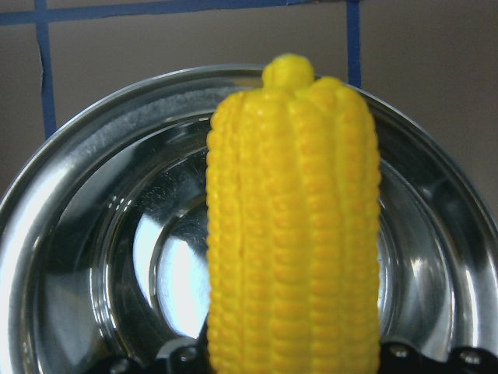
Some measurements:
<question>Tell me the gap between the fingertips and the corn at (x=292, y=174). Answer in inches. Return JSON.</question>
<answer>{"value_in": 3.3}</answer>
